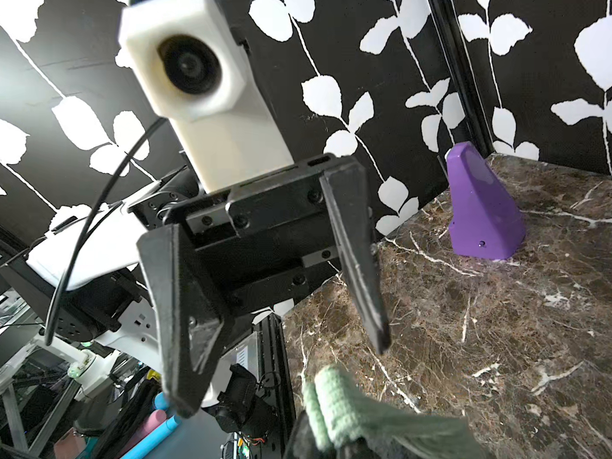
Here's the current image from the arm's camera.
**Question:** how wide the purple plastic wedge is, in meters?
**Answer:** 0.105

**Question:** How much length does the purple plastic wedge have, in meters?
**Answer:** 0.165

